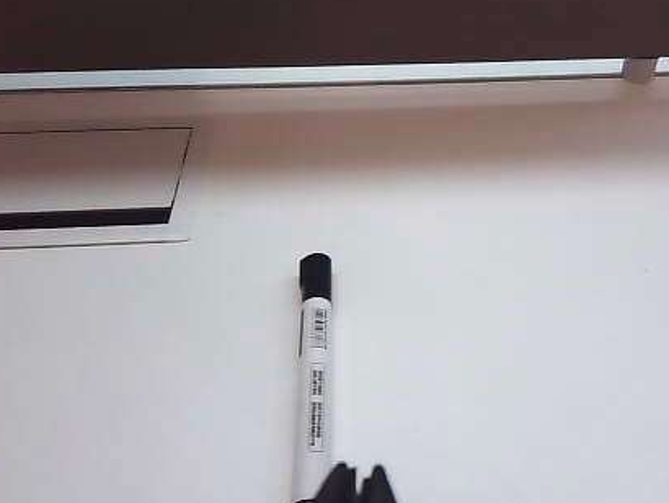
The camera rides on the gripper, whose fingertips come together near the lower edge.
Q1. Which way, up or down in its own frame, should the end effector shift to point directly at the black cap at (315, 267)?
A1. Down.

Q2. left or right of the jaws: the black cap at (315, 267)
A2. Left.

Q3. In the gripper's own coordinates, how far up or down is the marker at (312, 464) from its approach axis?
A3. Down 17.3 centimetres.

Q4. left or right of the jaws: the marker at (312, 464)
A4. Left.

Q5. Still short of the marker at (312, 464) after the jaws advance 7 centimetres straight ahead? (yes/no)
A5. Yes.

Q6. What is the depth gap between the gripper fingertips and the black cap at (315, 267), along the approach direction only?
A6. 25.1 centimetres.

